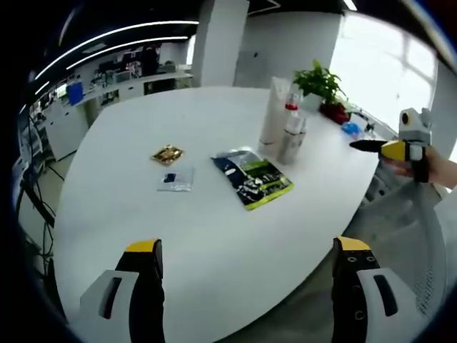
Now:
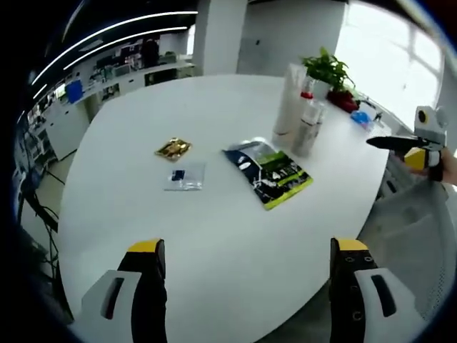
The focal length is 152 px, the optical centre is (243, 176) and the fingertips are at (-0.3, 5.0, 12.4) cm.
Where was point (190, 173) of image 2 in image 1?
[181, 176]
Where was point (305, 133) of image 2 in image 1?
[288, 142]
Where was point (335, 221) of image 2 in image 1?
[317, 223]
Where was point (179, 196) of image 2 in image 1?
[171, 197]
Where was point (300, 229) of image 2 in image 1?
[279, 229]
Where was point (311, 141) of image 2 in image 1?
[295, 149]
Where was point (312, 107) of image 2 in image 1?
[296, 118]
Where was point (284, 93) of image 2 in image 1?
[269, 105]
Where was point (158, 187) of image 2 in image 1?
[152, 188]
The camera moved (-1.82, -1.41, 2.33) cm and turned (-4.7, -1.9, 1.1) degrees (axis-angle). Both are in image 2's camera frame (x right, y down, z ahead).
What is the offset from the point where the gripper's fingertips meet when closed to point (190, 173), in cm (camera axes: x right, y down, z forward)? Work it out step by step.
In image 1: (181, 176)
Lens distortion: small
Corrected for the turn = (181, 176) rotated by (4.7, 1.9, -1.1) degrees = (187, 165)
Disparity in y = 165 - 173 = -8 px, too small to triangulate
Estimated depth ~ 25.0 cm
Right of the camera ~ -9.2 cm
Down from the camera ~ -0.5 cm
From the fingertips = (right, down, depth) - fingertips = (-9.2, -0.5, 25.0) - (-0.3, 5.0, 12.4) = (-8.9, -5.5, 12.6) cm
Between the fingers? no
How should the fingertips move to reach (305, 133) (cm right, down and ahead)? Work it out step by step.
In image 1: (288, 142)
Lens distortion: too large to triangulate
Estimated depth ~ 27.6 cm
Right of the camera ~ 12.5 cm
Down from the camera ~ -8.6 cm
From the fingertips = (right, down, depth) - fingertips = (12.5, -8.6, 27.6) - (-0.3, 5.0, 12.4) = (12.8, -13.6, 15.2) cm
Between the fingers? no
